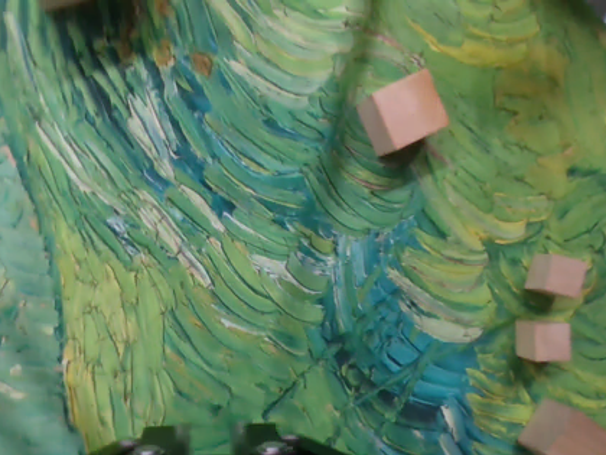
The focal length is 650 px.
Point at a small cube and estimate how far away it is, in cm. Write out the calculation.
Position in the image: (556, 272)
Endpoints: (552, 295), (561, 256)
Size in pixels = sqrt((561 - 552)^2 + (295 - 256)^2) = 40 px
Actual size ≈ 2.1 cm
Distance from the camera = focal length * actual size / size in pixels = 650 * 2.1 / 40 = 34.1 cm
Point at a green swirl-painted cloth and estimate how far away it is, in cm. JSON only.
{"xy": [100, 243], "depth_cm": 34.2}
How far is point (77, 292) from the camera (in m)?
0.342
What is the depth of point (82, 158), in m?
0.341
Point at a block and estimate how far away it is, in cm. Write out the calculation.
Position in the image: (401, 113)
Endpoints: (367, 129), (438, 97)
Size in pixels = sqrt((438 - 367)^2 + (129 - 97)^2) = 78 px
Actual size ≈ 3.8 cm
Distance from the camera = focal length * actual size / size in pixels = 650 * 3.8 / 78 = 31.7 cm
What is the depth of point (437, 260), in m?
0.358
